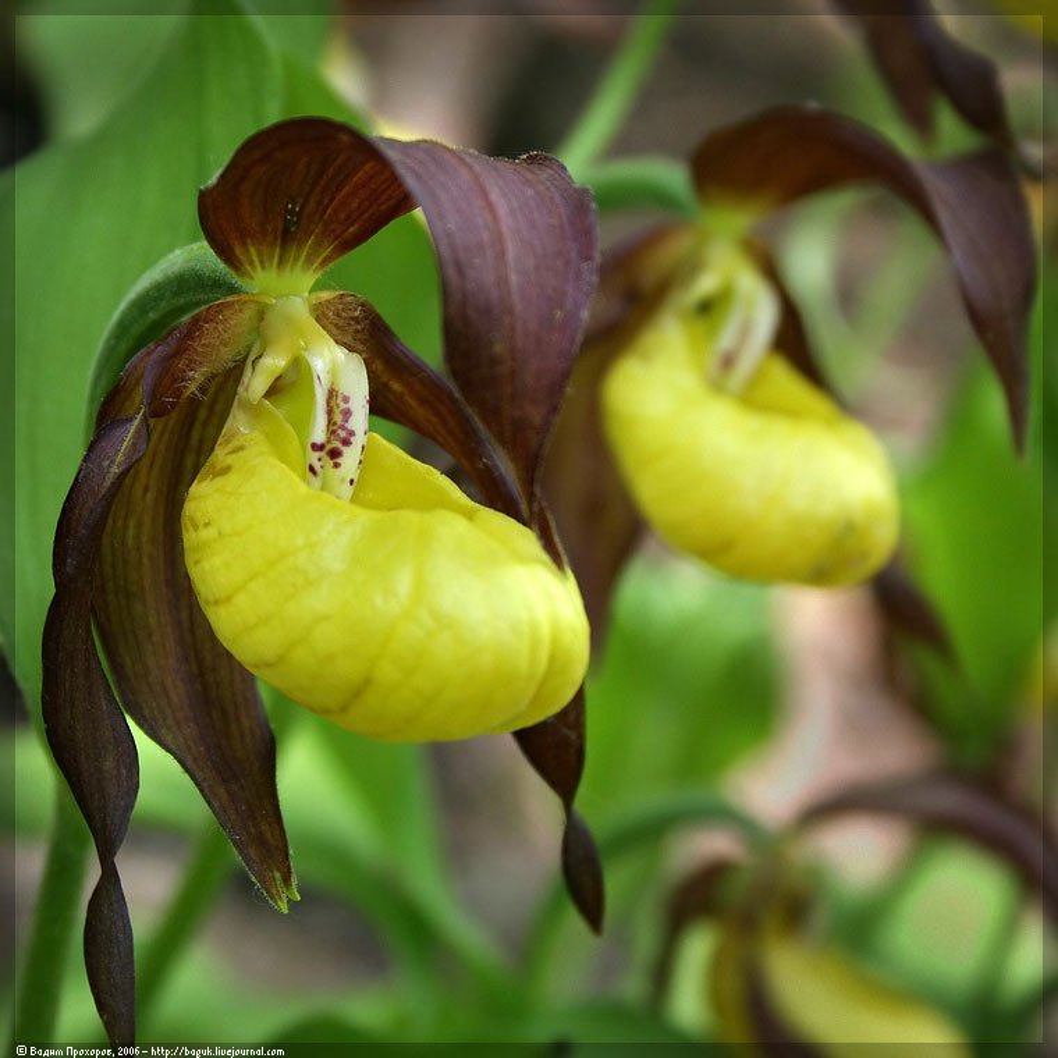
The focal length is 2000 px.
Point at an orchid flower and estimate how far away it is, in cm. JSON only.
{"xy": [322, 501], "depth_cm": 14.9}
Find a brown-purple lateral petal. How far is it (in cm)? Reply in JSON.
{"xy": [92, 716], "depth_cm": 15.0}
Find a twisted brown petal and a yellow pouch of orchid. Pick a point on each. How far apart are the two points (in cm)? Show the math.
Twisted brown petal: at (149, 636), depth: about 16.0 cm
Yellow pouch of orchid: at (377, 590), depth: about 14.2 cm
Difference in the image plane: about 2.0 cm
Depth difference = 16.0 - 14.2 = 1.8 cm
Straight-line distance = sqrt(difference in the image plane^2 + depth difference^2) = sqrt(2.0^2 + 1.8^2) = 2.7 cm
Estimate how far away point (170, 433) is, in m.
0.16
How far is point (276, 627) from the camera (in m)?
0.14
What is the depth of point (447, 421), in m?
0.16
